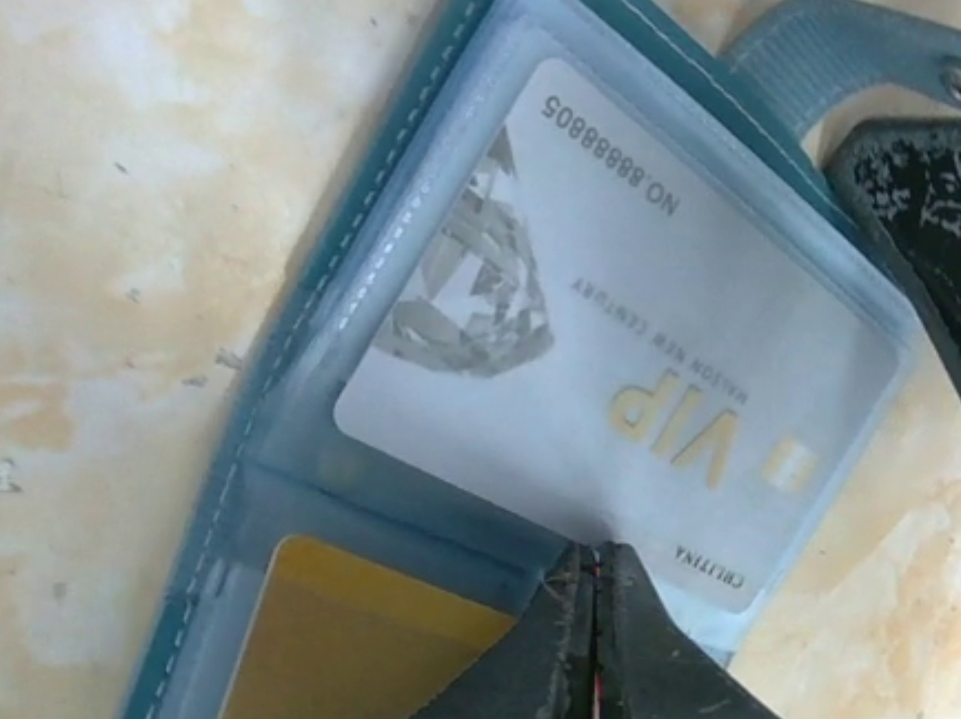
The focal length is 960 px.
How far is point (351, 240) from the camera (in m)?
0.12
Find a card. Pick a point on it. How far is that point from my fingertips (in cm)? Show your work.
Where the fingertips would meet: at (597, 569), depth ≈ 14.9 cm
Card: at (624, 376), depth ≈ 14.5 cm
Forward = object depth − fingertip depth = 14.5 − 14.9 = -0.4 cm
Right of the fingertips ≈ 0.4 cm
Down from the fingertips ≈ -3.0 cm
Straight-line distance = √(forward² + right² + down²) = √((-0.4)² + 0.4² + (-3.0)²) = 3.1 cm
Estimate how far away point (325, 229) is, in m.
0.12
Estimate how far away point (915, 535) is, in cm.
20.7
